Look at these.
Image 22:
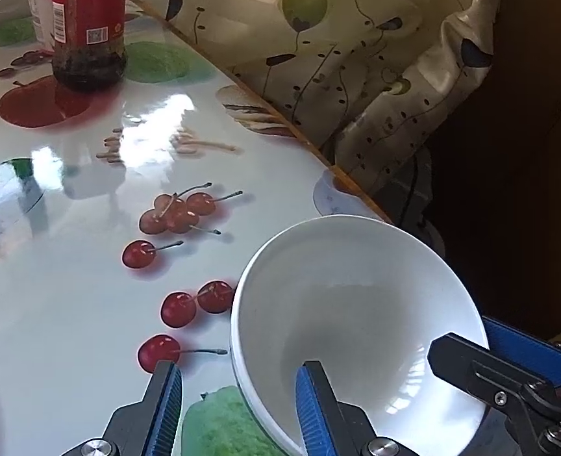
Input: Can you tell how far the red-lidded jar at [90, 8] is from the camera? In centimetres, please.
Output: 23.8
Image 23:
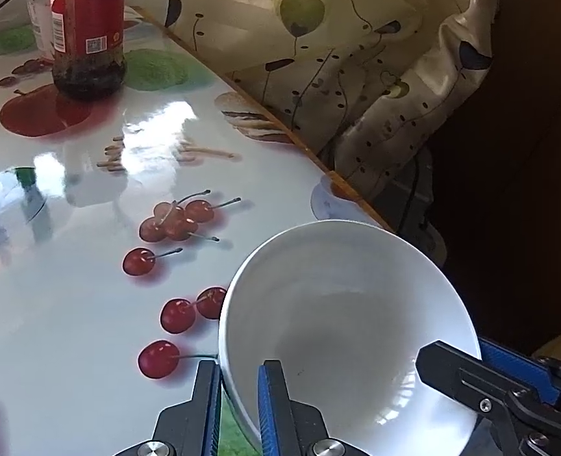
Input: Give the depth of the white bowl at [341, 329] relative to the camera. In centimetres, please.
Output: 15.9
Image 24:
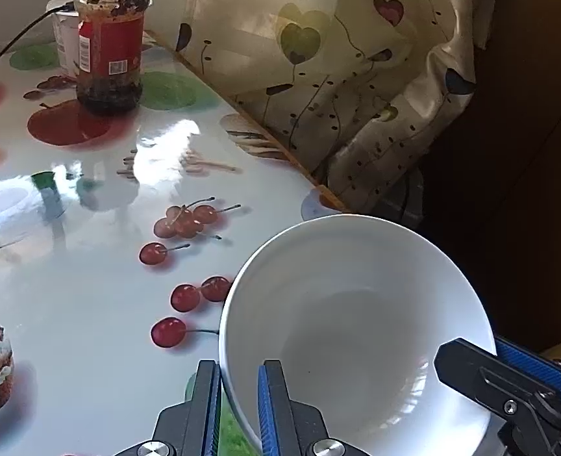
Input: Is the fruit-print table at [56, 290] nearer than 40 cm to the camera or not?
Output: Yes.
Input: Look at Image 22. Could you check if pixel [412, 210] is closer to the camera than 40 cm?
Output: No.
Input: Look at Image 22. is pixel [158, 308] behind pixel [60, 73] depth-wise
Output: No.
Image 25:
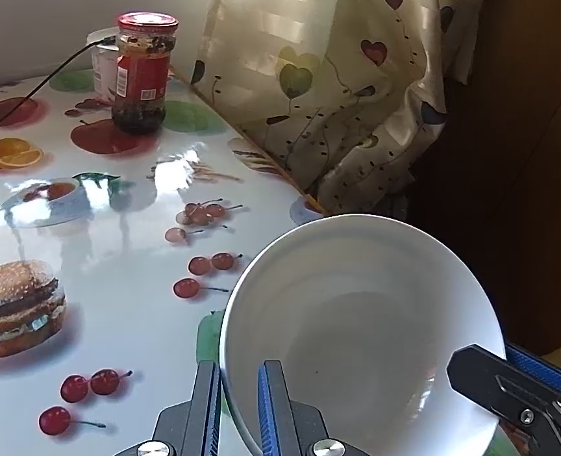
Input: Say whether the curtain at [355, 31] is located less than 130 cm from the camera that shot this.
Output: Yes.
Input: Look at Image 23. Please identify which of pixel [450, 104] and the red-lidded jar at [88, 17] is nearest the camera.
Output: red-lidded jar at [88, 17]
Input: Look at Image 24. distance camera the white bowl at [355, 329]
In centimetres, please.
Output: 16.1
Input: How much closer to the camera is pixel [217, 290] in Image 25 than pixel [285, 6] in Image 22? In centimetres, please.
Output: 8.4
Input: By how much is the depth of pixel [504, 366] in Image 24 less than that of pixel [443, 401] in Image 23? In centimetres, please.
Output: 2.4
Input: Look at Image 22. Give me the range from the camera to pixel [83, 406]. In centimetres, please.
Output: 14.6
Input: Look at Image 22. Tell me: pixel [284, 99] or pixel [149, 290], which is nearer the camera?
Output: pixel [149, 290]
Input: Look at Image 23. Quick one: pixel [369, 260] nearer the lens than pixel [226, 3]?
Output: Yes.
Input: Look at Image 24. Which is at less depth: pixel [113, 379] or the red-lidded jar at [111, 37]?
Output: pixel [113, 379]
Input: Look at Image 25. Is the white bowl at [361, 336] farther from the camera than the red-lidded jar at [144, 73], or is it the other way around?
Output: red-lidded jar
